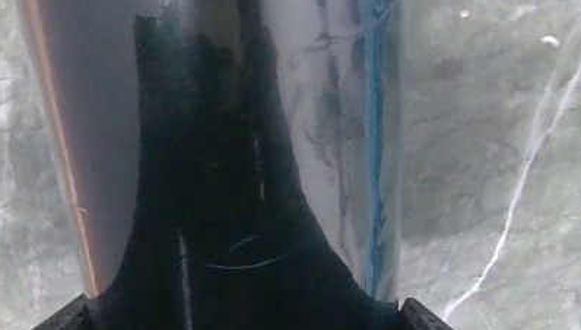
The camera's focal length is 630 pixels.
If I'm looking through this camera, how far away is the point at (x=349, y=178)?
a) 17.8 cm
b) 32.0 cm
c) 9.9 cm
c) 9.9 cm

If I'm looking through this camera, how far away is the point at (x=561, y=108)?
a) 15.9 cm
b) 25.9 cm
a) 15.9 cm

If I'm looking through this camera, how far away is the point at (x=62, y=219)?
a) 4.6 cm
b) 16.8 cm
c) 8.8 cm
b) 16.8 cm

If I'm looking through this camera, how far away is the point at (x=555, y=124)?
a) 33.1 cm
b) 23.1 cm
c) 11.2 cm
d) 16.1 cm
d) 16.1 cm

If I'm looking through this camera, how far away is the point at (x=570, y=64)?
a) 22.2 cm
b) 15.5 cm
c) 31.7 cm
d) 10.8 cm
b) 15.5 cm

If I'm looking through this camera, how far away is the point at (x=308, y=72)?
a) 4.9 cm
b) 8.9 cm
b) 8.9 cm

